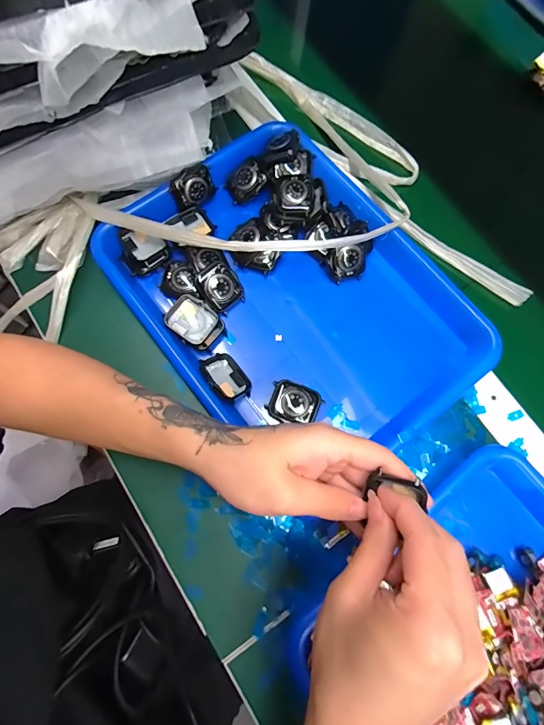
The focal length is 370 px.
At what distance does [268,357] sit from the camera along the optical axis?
0.354 m

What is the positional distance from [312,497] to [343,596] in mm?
53

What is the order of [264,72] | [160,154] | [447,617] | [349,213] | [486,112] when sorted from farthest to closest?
1. [486,112]
2. [264,72]
3. [349,213]
4. [160,154]
5. [447,617]

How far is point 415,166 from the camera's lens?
0.411 m

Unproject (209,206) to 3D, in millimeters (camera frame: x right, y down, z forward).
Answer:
(-65, -165, 387)

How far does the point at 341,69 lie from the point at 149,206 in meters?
1.052

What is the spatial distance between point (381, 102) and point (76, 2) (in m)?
1.318

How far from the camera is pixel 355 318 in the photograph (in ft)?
1.212

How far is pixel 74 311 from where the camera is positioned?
35.6 centimetres

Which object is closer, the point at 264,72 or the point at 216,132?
the point at 216,132

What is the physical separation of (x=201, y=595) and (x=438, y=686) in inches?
7.76

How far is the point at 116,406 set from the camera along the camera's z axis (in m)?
0.265

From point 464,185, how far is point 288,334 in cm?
85.3

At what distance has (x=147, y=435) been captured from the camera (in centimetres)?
25.5

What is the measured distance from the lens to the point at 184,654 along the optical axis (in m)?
0.403

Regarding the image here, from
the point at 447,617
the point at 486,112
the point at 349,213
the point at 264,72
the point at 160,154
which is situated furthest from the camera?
the point at 486,112

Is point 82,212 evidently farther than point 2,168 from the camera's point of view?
Yes

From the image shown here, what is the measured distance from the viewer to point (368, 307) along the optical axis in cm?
37.0

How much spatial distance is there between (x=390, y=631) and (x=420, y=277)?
11.84 inches

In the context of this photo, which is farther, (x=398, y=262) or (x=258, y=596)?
(x=398, y=262)

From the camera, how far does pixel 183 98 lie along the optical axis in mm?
311

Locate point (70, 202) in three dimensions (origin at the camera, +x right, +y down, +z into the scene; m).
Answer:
(-0.205, -0.163, 0.372)

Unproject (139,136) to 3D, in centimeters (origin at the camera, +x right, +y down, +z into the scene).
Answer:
(-11.5, -19.6, 31.5)
